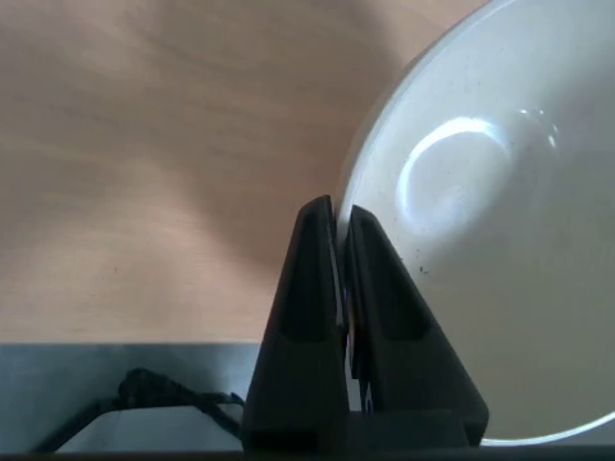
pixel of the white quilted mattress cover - No white quilted mattress cover in view
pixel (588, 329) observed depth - 0.17 m
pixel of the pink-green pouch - No pink-green pouch in this image
